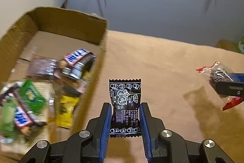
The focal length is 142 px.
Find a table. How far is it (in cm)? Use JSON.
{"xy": [162, 60], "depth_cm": 26.8}
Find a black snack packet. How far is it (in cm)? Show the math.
Position in the image: (125, 101)
Edge pixels: (125, 79), (125, 137)
Size in the image = 137 - 79 = 58 px
Actual size ~ 5.0 cm
Distance = focal length * actual size / size in the image = 142 * 5.0 / 58 = 12.2 cm
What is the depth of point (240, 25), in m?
0.664
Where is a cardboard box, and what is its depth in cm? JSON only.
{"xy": [96, 64], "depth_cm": 17.3}
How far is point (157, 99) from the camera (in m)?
0.223
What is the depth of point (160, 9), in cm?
64.5
